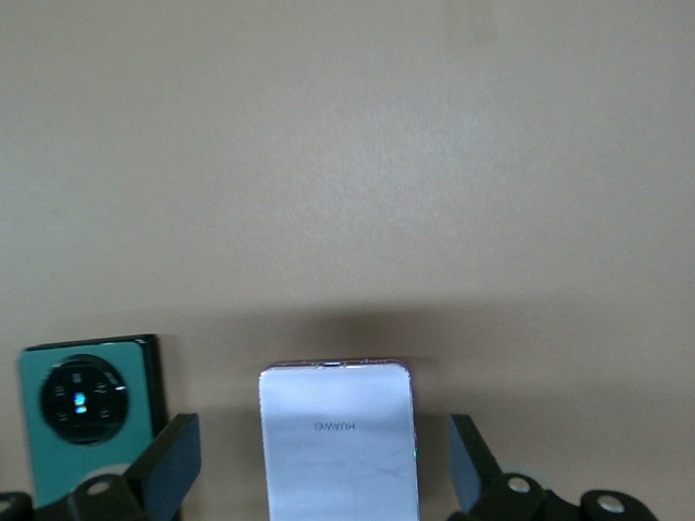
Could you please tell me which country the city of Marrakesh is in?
Morocco

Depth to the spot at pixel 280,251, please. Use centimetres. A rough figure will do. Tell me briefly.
The spot at pixel 280,251 sits about 22cm away.

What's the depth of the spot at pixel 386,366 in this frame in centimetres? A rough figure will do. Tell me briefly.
The camera is 19cm from the spot at pixel 386,366.

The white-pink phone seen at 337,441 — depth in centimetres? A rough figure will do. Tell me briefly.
19cm, roughly.

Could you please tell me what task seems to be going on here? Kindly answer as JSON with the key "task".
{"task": "picking up a phone"}

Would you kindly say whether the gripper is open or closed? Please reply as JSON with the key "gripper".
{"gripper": "open"}

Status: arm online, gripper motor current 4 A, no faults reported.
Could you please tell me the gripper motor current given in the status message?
The gripper motor current is 4 A.

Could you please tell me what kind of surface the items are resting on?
A plain beige surface

